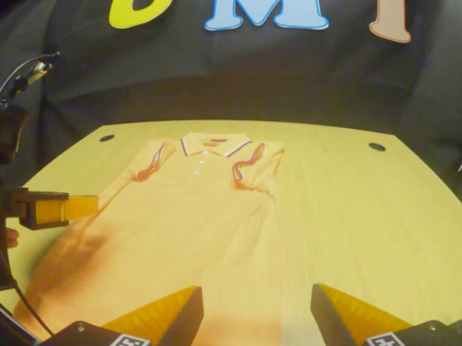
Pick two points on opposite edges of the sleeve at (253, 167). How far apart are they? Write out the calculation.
Real size ≈ 8.1 cm
Edge pixels: (233, 166), (275, 170)
Apparent size = √((275 - 233)² + (170 - 166)²) = 42 px
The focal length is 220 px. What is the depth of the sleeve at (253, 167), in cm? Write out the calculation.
Distance from the camera = focal length · real size / apparent size = 220 · 8.1 / 42 = 42.4 cm
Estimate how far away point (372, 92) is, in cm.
56.9
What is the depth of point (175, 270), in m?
0.251
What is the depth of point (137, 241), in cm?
28.1
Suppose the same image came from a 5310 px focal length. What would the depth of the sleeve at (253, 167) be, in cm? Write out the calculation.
Distance from the camera = focal length · real size / apparent size = 5310 · 8.1 / 42 = 1024.1 cm
